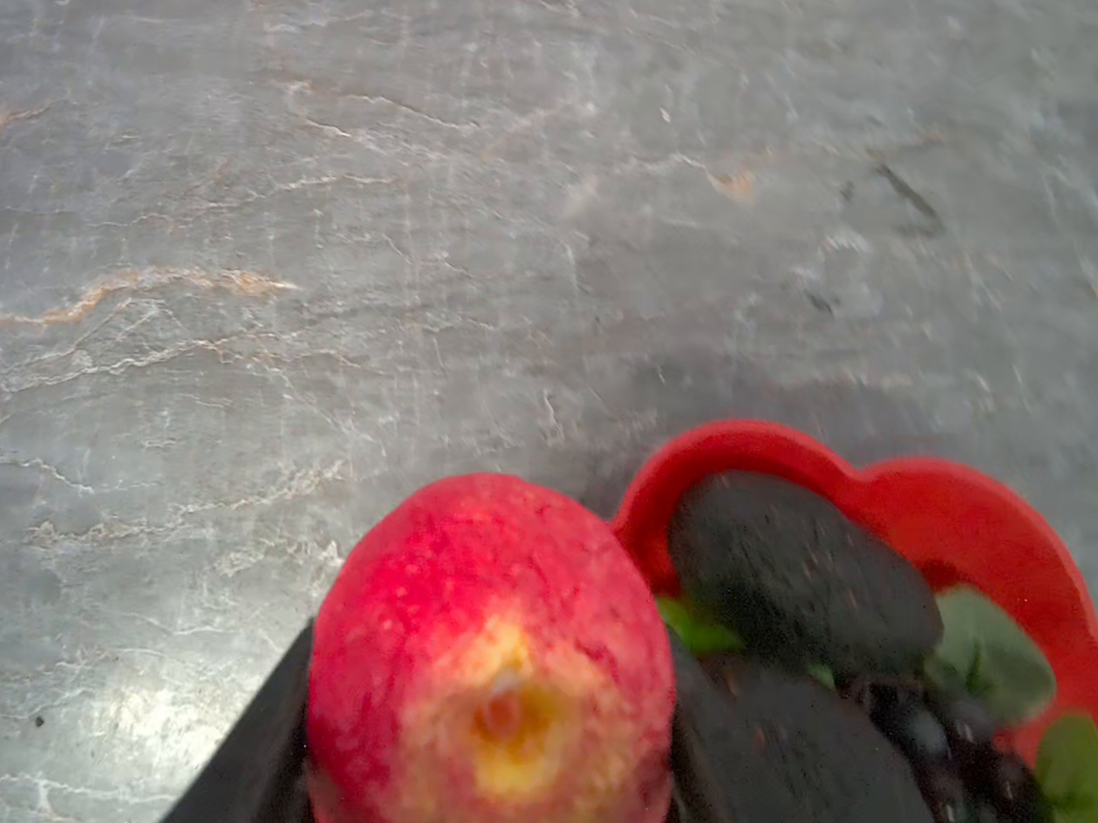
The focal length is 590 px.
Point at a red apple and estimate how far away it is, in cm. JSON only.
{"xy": [493, 683], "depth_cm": 6.3}
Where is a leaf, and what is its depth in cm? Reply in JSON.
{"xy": [1074, 777], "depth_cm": 18.9}
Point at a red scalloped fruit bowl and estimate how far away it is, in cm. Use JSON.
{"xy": [952, 520], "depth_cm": 21.2}
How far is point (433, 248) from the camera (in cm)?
28.3
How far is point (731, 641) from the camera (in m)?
0.20
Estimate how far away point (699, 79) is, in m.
0.30
